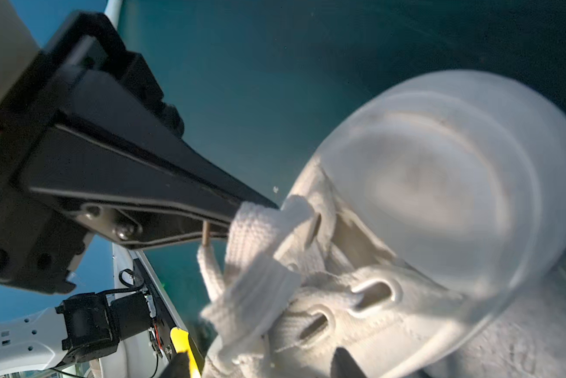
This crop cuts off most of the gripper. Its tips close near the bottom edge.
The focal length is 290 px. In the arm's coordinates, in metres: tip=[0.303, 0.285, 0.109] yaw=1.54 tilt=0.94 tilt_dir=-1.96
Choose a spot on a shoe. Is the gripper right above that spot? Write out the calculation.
Shoe: at (444, 194)
Spot straight below the gripper: (331, 318)
Gap right in the image ≈ 0.033 m
Gap up in the image ≈ 0.052 m
Image right, in the arm's axes = (cos(yaw), sin(yaw)) = (cos(1.54), sin(1.54)) = (0.031, 1.000)
Image up, in the arm's axes = (-sin(yaw), cos(yaw)) = (-1.000, 0.031)
Move = gap right · image right + gap up · image up = 0.033 · (0.031, 1.000) + 0.052 · (-1.000, 0.031) = (-0.051, 0.035) m
New position = tip + move = (0.303, 0.285) + (-0.051, 0.035) = (0.252, 0.320) m
Length of the move = √((-0.051)² + 0.035²) = 0.062 m
Lined up (within 0.02 m)? 0.062 ≥ 0.02, so no
